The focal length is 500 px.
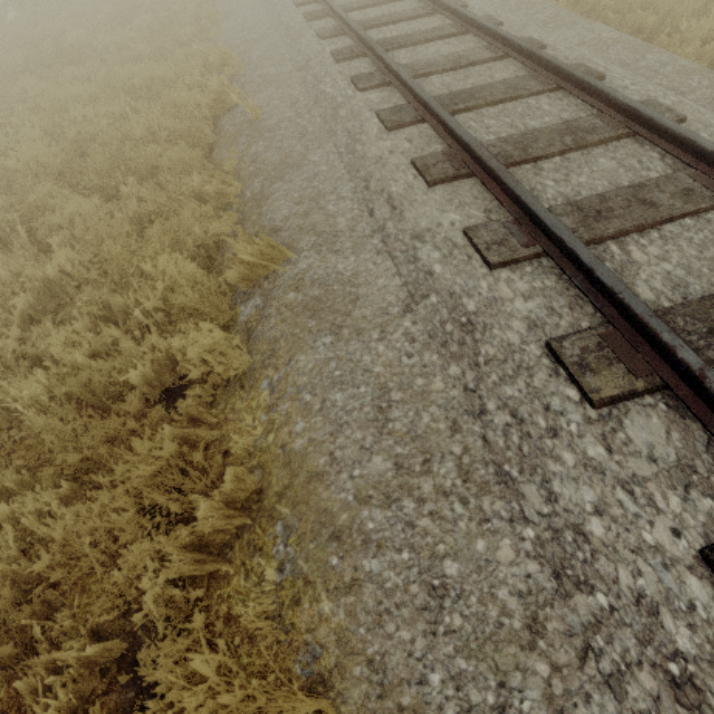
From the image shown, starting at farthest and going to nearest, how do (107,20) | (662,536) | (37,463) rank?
1. (107,20)
2. (37,463)
3. (662,536)

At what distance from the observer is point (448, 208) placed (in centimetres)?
400

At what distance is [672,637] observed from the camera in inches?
80.6

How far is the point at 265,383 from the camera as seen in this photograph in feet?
11.5

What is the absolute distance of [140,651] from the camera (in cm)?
286

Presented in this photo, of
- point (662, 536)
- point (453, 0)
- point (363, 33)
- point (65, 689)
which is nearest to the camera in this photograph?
point (662, 536)

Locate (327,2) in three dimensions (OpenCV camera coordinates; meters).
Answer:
(-0.52, -6.26, 8.10)

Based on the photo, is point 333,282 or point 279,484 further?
point 333,282

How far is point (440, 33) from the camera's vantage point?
6.73 meters

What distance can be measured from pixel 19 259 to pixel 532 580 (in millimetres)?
5577

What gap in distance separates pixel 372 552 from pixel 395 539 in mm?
126

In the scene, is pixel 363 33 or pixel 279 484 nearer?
pixel 279 484

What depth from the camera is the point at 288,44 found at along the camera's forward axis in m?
7.80

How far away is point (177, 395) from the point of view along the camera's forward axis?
3.98 meters

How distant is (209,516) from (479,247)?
2.51m

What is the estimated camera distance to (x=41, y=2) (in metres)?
14.3

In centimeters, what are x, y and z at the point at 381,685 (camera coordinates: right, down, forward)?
(10, 133, 220)

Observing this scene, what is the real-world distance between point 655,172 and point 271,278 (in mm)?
3279

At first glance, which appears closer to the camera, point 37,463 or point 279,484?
point 279,484

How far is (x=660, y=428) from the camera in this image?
2562mm

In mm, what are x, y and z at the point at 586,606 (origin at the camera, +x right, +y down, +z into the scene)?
(962, 1031, 2227)

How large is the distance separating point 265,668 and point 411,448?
1.26m

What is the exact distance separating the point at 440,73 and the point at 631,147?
273 centimetres
